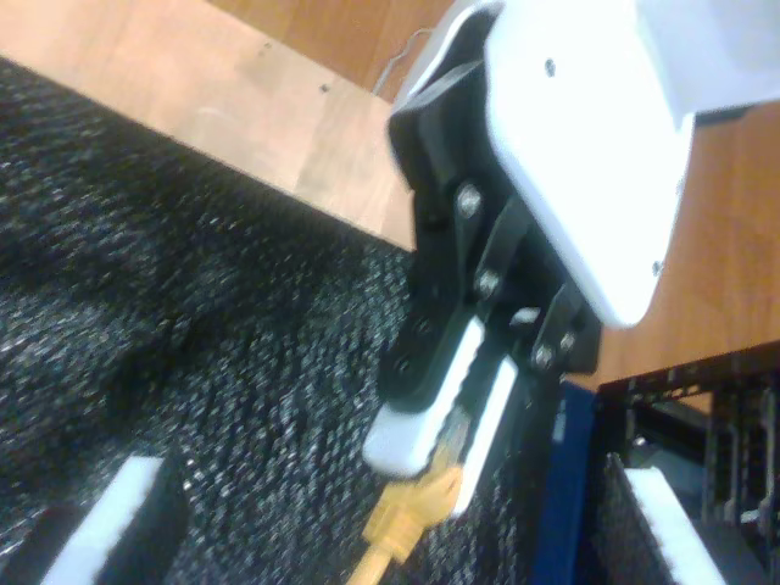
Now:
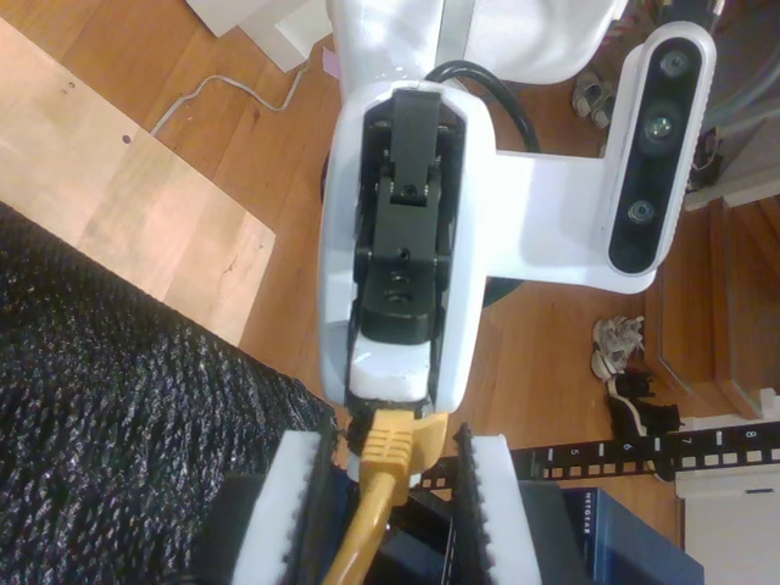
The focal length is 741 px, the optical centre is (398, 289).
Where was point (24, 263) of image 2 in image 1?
[240, 211]
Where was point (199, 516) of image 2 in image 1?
hidden
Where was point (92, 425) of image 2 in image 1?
[321, 353]
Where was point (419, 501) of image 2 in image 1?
[671, 413]
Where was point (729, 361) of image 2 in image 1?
out of view
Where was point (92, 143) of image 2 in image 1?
[293, 98]
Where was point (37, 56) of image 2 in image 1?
[232, 25]
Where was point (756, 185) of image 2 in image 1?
out of view
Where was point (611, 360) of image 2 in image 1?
out of view
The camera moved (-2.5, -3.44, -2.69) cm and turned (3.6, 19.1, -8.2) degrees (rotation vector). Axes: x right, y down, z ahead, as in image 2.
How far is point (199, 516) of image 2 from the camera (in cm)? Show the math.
In image 1: hidden, so can't triangulate
Estimated depth ≈ 54.8 cm
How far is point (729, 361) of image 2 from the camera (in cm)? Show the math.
In image 1: out of view, so can't triangulate
Estimated depth ≈ 429.5 cm
